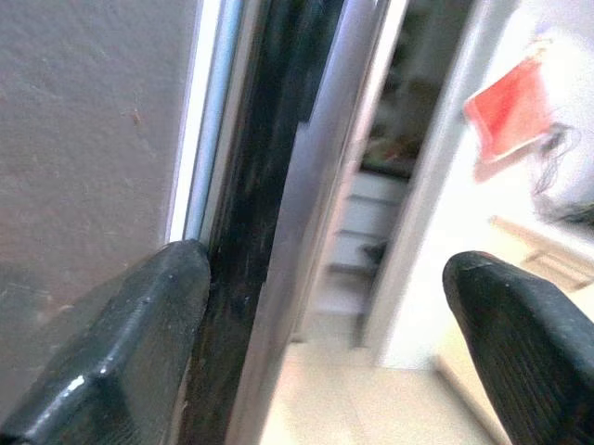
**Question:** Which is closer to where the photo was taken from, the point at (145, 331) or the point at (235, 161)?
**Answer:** the point at (145, 331)

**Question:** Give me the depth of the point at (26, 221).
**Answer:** about 9 cm

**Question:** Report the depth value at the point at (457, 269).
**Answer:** about 10 cm

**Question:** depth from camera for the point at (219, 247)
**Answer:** about 10 cm

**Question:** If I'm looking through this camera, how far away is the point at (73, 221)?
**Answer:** about 9 cm

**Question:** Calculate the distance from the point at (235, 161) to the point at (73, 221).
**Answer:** about 4 cm

